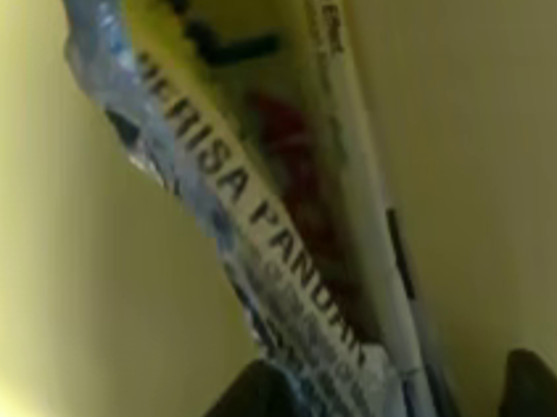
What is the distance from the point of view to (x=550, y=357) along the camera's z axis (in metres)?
0.094

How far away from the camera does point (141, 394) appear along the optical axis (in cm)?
10.1

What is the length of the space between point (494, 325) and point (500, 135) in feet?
0.068

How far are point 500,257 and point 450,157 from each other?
0.040 ft

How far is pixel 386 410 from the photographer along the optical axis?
86 mm

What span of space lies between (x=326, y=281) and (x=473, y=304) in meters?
0.018

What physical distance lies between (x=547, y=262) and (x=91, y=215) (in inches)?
1.97

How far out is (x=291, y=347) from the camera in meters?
0.085

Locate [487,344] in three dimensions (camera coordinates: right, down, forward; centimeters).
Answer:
(2.3, 1.5, 9.3)

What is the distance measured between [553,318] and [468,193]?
0.66 inches

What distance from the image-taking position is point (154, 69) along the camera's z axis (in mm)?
79

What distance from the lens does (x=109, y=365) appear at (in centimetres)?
10.1

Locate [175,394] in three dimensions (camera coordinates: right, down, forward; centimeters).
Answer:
(-1.1, 2.0, 10.0)

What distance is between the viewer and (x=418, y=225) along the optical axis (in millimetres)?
91

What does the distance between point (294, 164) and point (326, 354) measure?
0.019 meters

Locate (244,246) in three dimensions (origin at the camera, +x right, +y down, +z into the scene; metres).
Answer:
(-0.003, 0.003, 0.083)

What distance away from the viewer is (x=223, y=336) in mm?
97

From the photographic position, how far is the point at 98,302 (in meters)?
0.099
